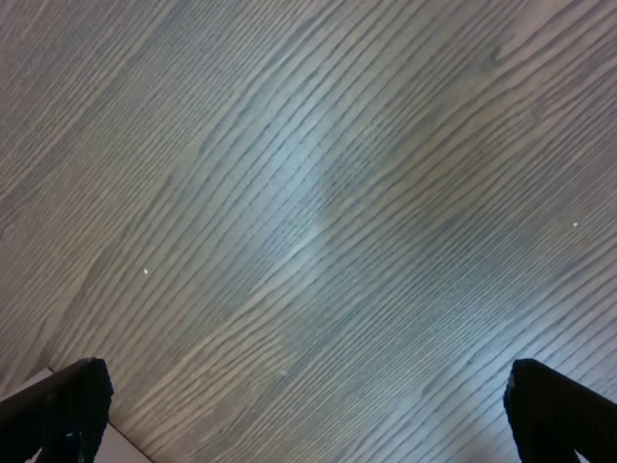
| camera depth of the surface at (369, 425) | 37.6 cm. |
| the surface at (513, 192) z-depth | 32.8 cm. |
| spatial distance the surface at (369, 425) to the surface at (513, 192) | 23.6 cm. |
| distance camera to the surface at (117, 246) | 37.2 cm. |
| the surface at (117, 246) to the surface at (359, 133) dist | 23.4 cm. |
